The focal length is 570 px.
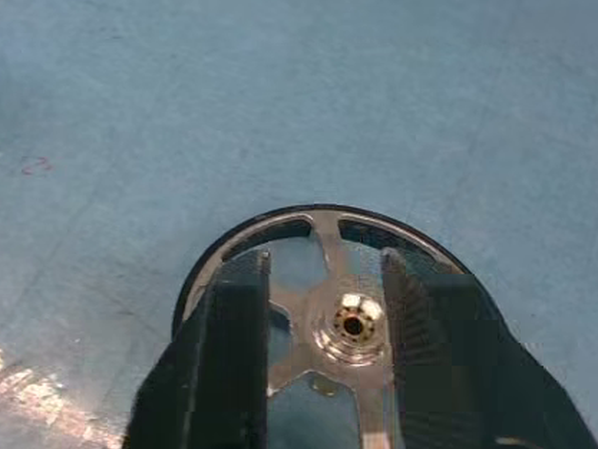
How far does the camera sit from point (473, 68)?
23.6 centimetres

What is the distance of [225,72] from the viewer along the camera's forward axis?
0.218 metres

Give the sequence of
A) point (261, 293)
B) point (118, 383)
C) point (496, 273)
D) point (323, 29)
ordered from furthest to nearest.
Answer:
point (323, 29) → point (496, 273) → point (118, 383) → point (261, 293)

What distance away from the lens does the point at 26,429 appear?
0.492 feet

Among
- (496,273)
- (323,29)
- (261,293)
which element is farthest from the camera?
(323,29)

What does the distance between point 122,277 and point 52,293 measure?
2.1 cm

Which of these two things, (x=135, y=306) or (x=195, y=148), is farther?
(x=195, y=148)

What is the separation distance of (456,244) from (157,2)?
15.4 centimetres

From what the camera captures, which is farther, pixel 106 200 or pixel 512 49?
pixel 512 49

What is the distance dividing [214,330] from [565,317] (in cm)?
15.0

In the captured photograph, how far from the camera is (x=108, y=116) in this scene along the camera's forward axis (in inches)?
7.91

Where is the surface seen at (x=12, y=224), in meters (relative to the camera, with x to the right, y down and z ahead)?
(-0.092, 0.000, 0.177)

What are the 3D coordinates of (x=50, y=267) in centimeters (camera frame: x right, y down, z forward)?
(-7.7, 1.3, 17.2)

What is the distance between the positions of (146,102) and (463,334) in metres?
0.164

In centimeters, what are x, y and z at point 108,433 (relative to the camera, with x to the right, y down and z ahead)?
(-5.2, 5.7, 15.3)

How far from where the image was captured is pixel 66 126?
0.646 ft

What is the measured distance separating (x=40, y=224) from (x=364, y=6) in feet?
0.531

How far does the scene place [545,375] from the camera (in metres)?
0.071

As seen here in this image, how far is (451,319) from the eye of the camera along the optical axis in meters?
0.076

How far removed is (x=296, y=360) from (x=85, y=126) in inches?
4.42

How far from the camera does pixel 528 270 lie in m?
0.195

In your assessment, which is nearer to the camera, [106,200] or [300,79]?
[106,200]

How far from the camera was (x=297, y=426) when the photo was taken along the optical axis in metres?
0.156
